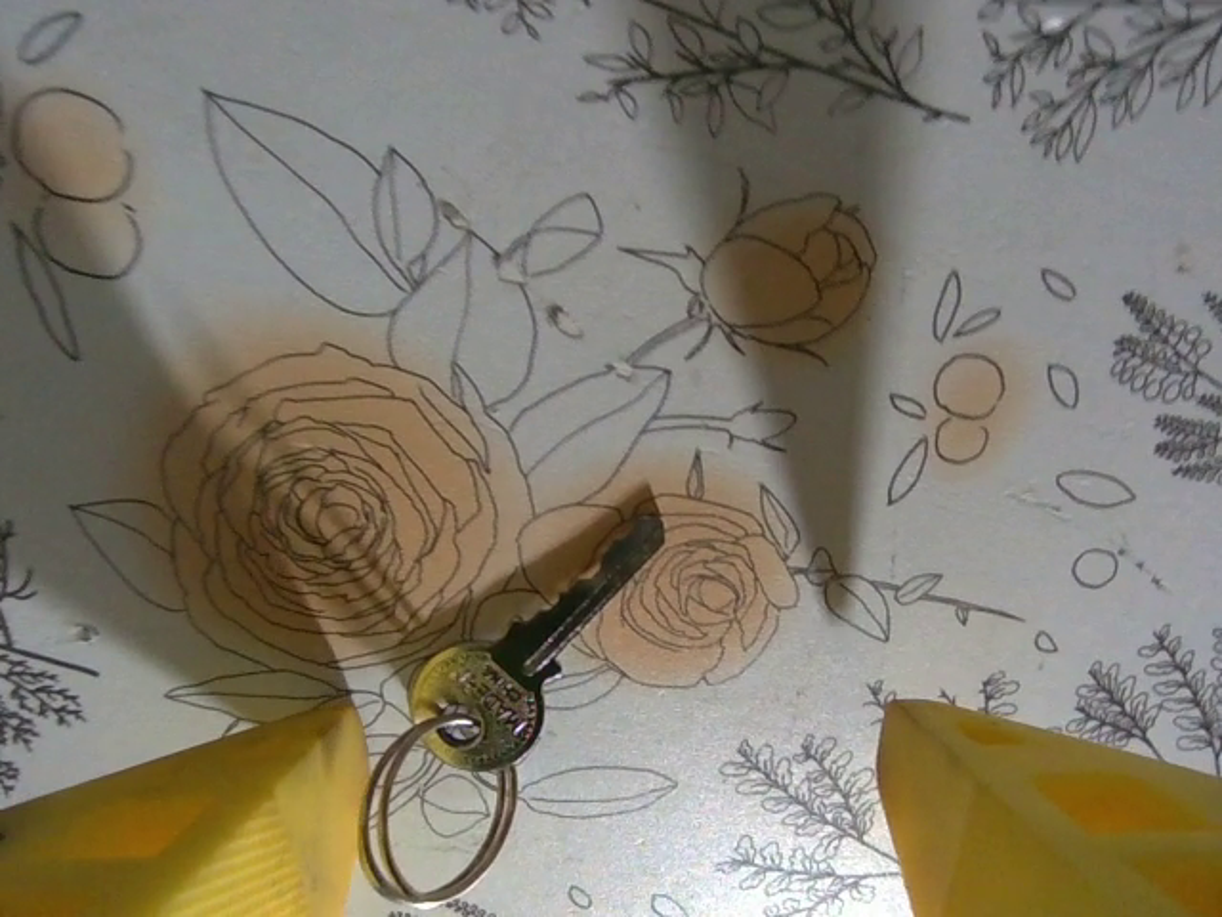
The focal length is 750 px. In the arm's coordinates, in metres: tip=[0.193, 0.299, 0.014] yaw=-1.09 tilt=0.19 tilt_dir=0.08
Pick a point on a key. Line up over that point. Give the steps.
Key: pixel (550, 627)
Going straight down, the gripper lands at: (623, 728)
Error right in the image ≈ -0.009 m
Error up in the image ≈ 0.017 m
Image right, in the arm's axes = (cos(yaw), sin(yaw)) = (cos(-1.09), sin(-1.09)) = (0.462, -0.887)
Image up, in the arm's axes = (-sin(yaw), cos(yaw)) = (0.887, 0.462)
Move = error right × image right + error up × image up = -0.009 × (0.462, -0.887) + 0.017 × (0.887, 0.462) = (0.011, 0.016) m
Target = tip + move = (0.193, 0.299) + (0.011, 0.016) = (0.204, 0.315) m
Length of the move = √(0.011² + 0.016²) = 0.019 m
Lined up before the move (within 0.02 m)? 0.019 < 0.02, so yes
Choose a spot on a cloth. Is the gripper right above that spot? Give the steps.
Cloth: pixel (917, 230)
Going straight down, the gripper lands at: (623, 728)
Error right in the image ≈ 0.033 m
Error up in the image ≈ 0.061 m
Image right, in the arm's axes = (cos(yaw), sin(yaw)) = (cos(-1.09), sin(-1.09)) = (0.462, -0.887)
Image up, in the arm's axes = (-sin(yaw), cos(yaw)) = (0.887, 0.462)
Move = error right × image right + error up × image up = 0.033 × (0.462, -0.887) + 0.061 × (0.887, 0.462) = (0.069, -0.001) m
Target = tip + move = (0.193, 0.299) + (0.069, -0.001) = (0.262, 0.298) m
Length of the move = √(0.069² + (-0.001)²) = 0.069 m
Lined up (within 0.02 m)? 0.069 ≥ 0.02, so no
